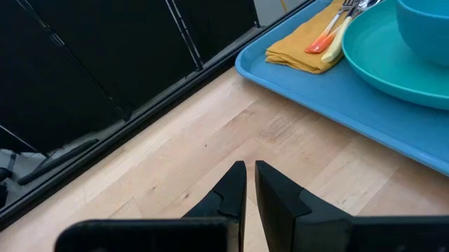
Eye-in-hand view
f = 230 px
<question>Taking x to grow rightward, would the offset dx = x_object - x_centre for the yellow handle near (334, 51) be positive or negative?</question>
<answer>positive</answer>
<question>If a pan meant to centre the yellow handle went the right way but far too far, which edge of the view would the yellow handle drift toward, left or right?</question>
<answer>left</answer>
